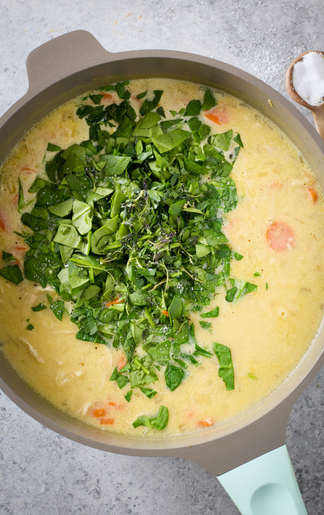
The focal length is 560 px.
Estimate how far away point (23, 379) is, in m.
0.423
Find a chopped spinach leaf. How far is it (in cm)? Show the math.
Pixel: (225, 365)
Opposite edges: (220, 343), (231, 389)
Span in pixels = √((231 − 220)² + (389 − 343)²) = 47 px
True span ≈ 3.5 cm
Distance from the camera = focal length × true span ÷ span in pixels = 560 × 3.5 ÷ 47 = 41.7 cm
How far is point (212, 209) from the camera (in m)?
0.408
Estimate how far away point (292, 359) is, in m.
0.424
